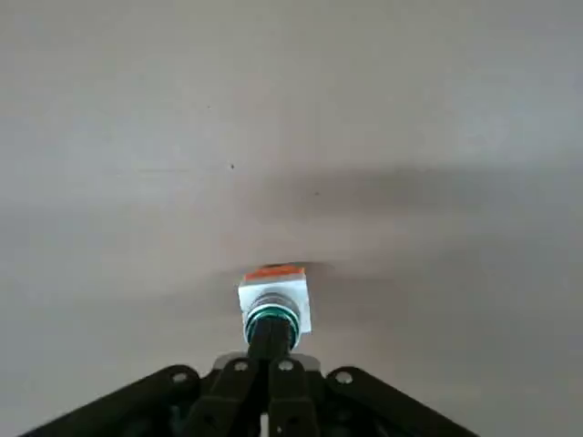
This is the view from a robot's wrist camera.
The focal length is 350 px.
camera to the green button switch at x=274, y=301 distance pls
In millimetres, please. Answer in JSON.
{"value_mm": 172}

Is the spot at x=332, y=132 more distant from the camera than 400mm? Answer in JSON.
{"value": false}

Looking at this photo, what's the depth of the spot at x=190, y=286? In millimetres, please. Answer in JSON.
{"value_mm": 229}

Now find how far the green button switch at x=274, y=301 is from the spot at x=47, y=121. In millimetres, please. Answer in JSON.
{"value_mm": 177}

